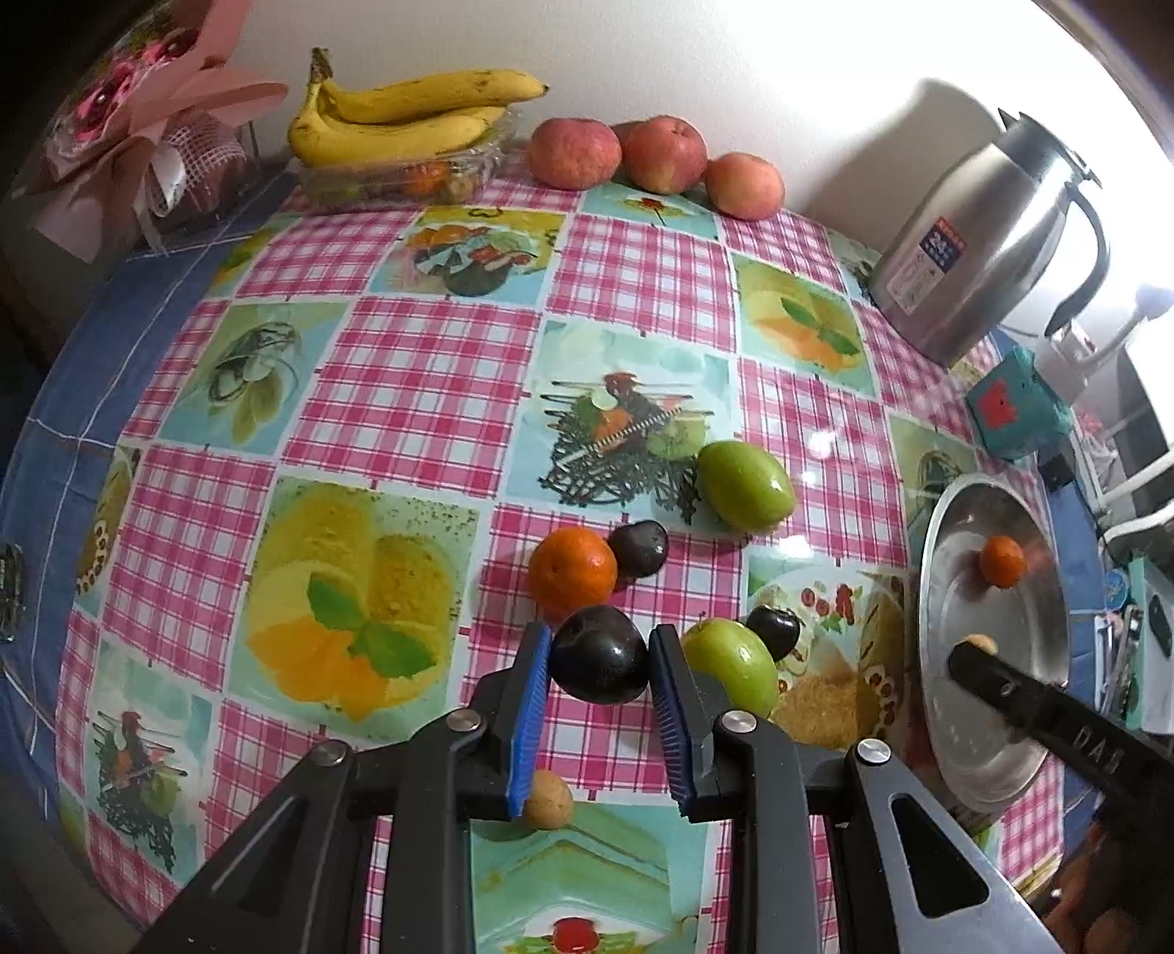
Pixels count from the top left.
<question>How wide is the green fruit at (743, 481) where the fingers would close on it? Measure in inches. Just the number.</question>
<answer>1.9</answer>
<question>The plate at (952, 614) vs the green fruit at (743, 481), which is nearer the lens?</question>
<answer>green fruit</answer>
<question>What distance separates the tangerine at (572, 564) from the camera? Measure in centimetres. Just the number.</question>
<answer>17.5</answer>
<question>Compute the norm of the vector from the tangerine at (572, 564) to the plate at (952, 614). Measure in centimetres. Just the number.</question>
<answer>26.0</answer>
